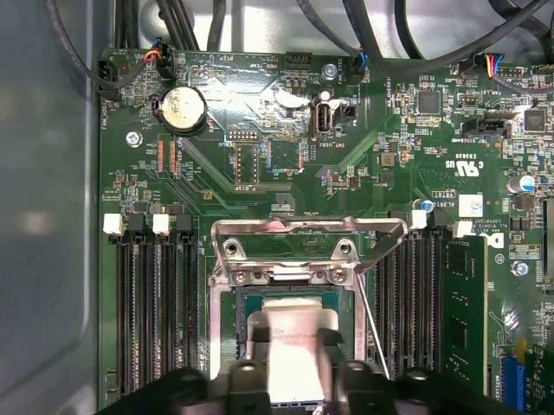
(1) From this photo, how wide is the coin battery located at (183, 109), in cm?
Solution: To grasp the coin battery located at (183, 109), the gripper must open about 2.2 centimeters.
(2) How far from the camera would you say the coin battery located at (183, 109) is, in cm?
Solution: Measured from the camera, the coin battery located at (183, 109) is 16.0 centimeters away.
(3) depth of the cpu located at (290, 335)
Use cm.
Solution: From where the picture was taken, the cpu located at (290, 335) is about 15.9 centimeters away.
